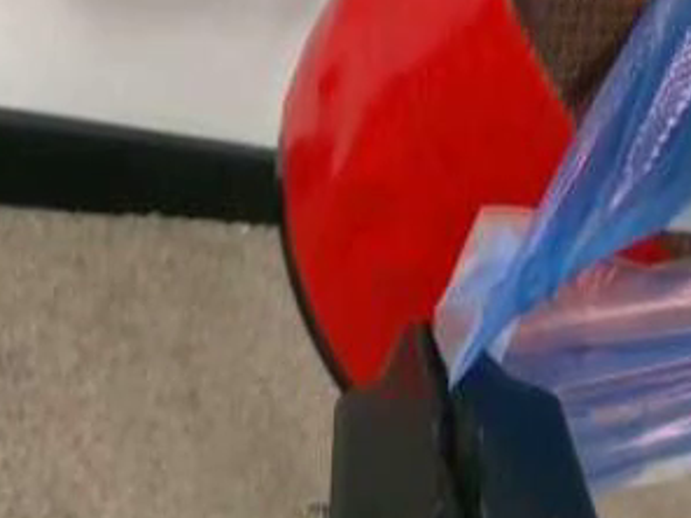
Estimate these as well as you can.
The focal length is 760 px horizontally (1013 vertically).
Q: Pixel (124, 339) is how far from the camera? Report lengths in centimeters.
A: 46.5 cm.
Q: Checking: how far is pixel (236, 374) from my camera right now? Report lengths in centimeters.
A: 49.0 cm.
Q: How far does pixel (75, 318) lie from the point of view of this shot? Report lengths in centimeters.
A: 45.9 cm.
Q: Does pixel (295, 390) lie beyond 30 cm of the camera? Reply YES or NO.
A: YES.
